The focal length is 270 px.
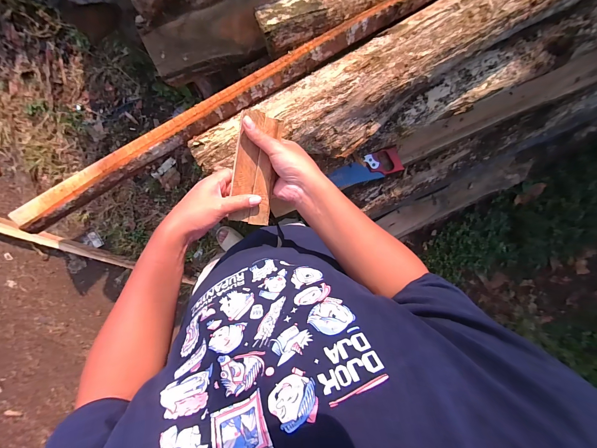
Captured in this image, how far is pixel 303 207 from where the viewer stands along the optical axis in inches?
16.03

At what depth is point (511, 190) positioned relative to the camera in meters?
1.38

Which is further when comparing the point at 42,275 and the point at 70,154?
the point at 42,275

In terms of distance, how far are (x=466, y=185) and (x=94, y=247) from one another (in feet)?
6.31

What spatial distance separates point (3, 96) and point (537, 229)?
9.129 feet

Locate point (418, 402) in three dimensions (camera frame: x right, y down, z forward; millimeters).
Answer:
(84, 125, 186)

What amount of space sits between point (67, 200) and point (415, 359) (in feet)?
2.35

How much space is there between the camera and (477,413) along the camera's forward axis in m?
0.18

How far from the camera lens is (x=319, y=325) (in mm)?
250

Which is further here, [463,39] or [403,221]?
[403,221]

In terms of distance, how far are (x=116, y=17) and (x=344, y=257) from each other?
3.696ft

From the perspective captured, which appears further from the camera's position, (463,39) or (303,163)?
(463,39)

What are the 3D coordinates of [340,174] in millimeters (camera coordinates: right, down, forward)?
(147, -171, 919)

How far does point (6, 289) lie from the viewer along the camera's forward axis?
1534 millimetres

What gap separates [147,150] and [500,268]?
5.641ft

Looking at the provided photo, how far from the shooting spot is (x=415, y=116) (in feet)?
2.41

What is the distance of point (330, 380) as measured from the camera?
0.672ft

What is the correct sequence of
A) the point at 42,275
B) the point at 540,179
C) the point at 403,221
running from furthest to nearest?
the point at 42,275 > the point at 540,179 > the point at 403,221

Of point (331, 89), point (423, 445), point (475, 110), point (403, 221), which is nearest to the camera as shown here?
point (423, 445)

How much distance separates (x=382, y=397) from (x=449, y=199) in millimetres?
1228

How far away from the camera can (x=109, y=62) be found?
126.6 centimetres

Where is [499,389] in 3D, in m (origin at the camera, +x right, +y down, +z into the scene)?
(0.140, 0.115, 0.184)

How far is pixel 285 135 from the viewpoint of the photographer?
0.60 metres
